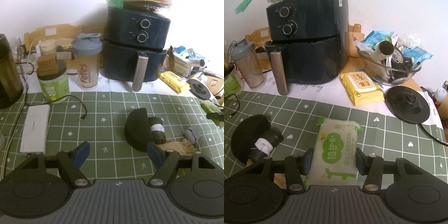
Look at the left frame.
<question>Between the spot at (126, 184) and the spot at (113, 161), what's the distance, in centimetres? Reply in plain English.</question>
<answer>It comes to 26.9 cm.</answer>
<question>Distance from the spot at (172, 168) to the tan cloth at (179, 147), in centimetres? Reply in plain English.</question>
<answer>~30.7 cm</answer>
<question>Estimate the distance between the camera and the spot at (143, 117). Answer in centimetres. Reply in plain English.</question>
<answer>Approximately 35.1 cm.</answer>
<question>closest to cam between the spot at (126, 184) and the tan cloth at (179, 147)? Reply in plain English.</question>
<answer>Pretty sure it's the spot at (126, 184).</answer>
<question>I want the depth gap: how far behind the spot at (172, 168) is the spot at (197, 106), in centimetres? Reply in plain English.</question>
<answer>40.5 cm behind.</answer>
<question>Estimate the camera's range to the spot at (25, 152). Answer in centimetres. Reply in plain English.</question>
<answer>27.2 cm from the camera.</answer>
